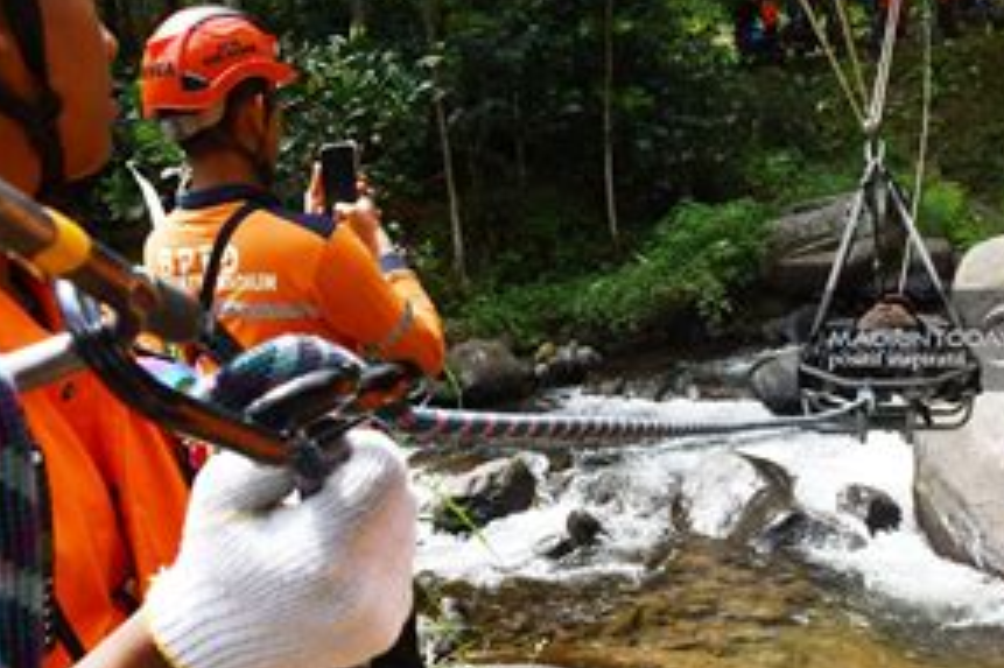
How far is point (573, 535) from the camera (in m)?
8.43
